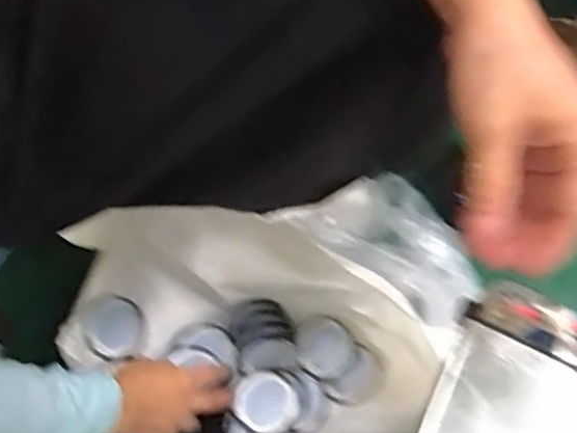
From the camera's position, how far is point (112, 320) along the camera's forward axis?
2.161ft

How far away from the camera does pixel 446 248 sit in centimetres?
64.5

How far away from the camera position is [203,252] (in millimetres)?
613

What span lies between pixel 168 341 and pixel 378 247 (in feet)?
0.794

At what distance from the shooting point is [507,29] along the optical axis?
29.8cm

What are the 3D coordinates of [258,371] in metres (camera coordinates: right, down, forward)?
(-0.032, 0.165, 0.670)

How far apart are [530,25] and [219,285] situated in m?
0.398

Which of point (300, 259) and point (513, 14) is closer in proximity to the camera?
point (513, 14)

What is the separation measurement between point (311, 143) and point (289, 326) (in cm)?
24.0

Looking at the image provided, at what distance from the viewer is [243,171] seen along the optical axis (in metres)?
0.521

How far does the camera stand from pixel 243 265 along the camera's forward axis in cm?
60.5

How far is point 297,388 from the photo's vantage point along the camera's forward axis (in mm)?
659

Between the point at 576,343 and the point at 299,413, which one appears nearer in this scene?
the point at 576,343

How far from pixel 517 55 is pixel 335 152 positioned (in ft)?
0.700

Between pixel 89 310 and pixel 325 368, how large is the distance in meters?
0.256

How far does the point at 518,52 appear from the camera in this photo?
298 mm

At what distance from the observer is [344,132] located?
19.36 inches

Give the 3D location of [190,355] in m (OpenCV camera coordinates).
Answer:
(-0.103, 0.146, 0.660)

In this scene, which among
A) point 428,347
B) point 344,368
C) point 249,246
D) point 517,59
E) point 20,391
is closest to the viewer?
point 517,59

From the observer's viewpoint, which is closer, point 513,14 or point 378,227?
point 513,14

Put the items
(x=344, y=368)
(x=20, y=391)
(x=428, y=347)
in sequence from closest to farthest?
(x=20, y=391), (x=428, y=347), (x=344, y=368)

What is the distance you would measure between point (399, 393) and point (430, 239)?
0.168 meters

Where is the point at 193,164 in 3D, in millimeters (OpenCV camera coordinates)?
(-78, -42, 527)
